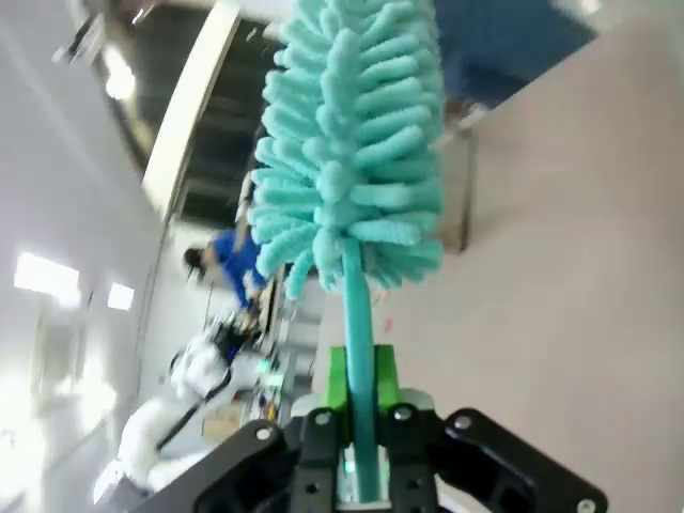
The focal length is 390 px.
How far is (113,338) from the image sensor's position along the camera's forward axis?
4172 millimetres

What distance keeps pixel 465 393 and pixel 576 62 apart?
47.0 cm

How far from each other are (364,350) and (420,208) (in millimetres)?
51

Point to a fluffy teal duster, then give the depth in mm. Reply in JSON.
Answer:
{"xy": [353, 140], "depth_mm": 123}

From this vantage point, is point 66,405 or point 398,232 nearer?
point 398,232

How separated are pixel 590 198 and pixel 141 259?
18.416 feet

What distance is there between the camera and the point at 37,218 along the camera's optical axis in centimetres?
205.5

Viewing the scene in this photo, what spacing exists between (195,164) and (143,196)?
1.85m

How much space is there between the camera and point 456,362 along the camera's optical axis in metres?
0.54

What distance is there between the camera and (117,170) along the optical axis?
11.039 ft

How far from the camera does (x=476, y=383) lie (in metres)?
0.48

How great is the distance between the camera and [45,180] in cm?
204.2

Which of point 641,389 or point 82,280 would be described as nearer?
point 641,389

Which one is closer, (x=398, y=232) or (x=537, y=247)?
(x=398, y=232)

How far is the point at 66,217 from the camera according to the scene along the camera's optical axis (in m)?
2.50

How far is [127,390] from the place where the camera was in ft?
16.30

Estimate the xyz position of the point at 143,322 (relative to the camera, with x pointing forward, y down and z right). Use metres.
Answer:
(5.596, 0.931, -3.212)

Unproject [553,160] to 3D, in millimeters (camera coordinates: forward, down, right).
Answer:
(414, -127, 258)
